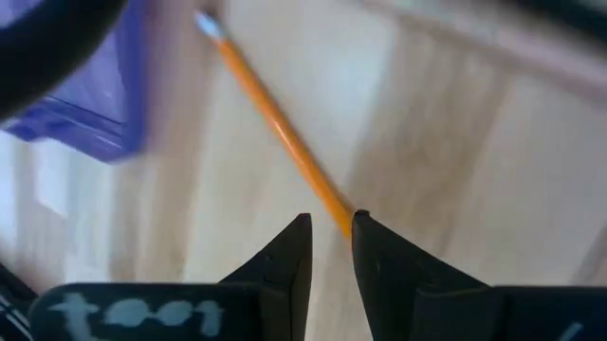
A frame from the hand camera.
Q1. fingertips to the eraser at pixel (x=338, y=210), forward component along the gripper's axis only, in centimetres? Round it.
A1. 4 cm.

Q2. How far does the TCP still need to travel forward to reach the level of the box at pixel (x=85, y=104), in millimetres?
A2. 125 mm.

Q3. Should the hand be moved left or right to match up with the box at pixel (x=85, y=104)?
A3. Left.

